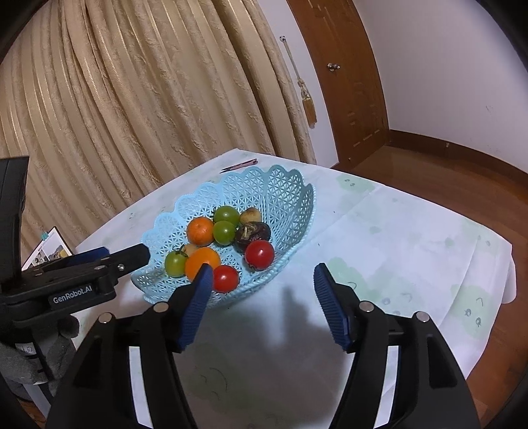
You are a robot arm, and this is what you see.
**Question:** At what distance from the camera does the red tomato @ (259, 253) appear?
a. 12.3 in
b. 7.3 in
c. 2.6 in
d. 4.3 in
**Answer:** b

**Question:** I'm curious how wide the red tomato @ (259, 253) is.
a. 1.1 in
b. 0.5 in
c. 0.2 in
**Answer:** a

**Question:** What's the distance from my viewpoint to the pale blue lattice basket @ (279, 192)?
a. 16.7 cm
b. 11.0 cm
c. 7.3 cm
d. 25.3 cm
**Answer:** d

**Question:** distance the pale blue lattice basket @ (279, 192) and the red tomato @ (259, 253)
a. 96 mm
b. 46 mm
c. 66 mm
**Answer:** a

